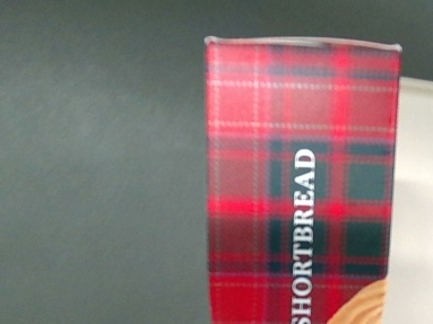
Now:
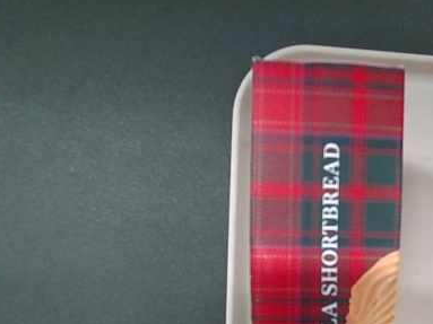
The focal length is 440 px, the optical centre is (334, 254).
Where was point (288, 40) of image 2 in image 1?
hidden
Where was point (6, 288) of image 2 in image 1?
[120, 231]
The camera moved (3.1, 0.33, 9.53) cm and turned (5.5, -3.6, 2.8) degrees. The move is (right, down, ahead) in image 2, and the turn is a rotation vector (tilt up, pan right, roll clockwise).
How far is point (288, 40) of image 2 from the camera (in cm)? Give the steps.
In image 1: hidden, so can't triangulate
Estimated depth ≈ 21.8 cm
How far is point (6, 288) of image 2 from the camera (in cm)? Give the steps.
In image 1: (120, 231)
Lens distortion: small
With the camera's turn undone = (120, 231) rotated by (-5.5, 3.6, -2.8) degrees = (153, 283)
Disparity in x = 153 − 6 = 147 px
Pixels from centre = 153 − 334 = -181 px
Depth = (focal length × move right − pixels from centre × move ahead) ÷ disparity = (440 × 3.1 − (-181) × 9.53) ÷ 147 = (1364 − (-1724.93)) ÷ 147 = 3088.93 ÷ 147 = 21.0 cm
